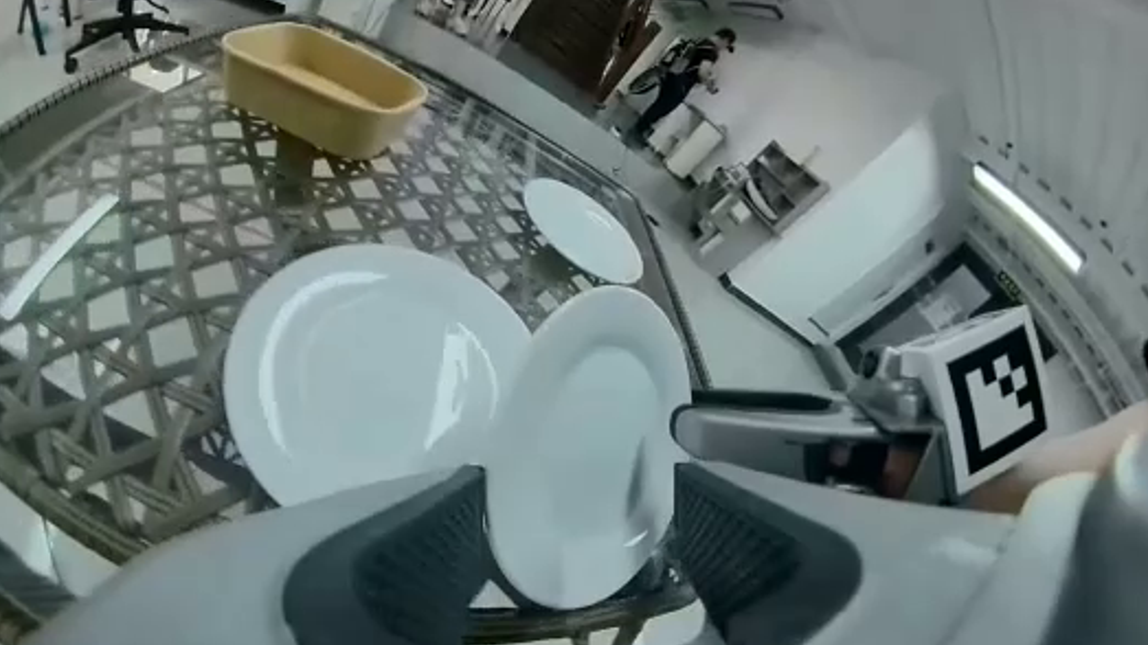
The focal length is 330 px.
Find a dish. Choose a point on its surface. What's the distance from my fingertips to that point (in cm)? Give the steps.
Where the fingertips would meet: pixel (605, 455), depth ≈ 11.0 cm
Dish: pixel (587, 233), depth ≈ 37.7 cm
Forward = object depth - fingertip depth = 37.7 - 11.0 = 26.7 cm
Right of the fingertips ≈ -0.3 cm
Down from the fingertips ≈ -13.5 cm
Total distance = sqrt(forward^2 + right^2 + down^2) = sqrt(26.7^2 + (-0.3)^2 + (-13.5)^2) = 29.9 cm
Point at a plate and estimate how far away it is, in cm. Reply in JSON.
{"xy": [372, 363], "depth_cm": 14.7}
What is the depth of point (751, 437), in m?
0.137
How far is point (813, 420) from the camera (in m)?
0.133
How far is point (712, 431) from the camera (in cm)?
14.7
